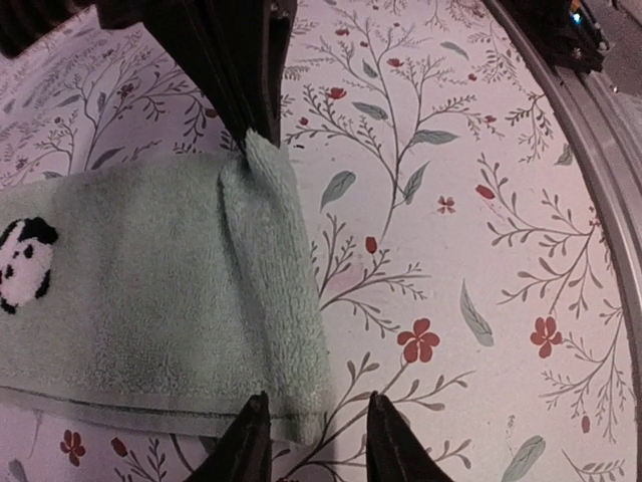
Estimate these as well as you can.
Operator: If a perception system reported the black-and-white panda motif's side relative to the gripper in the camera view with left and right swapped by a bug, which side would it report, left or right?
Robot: Right.
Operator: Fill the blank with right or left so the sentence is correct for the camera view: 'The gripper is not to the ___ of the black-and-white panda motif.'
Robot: Left.
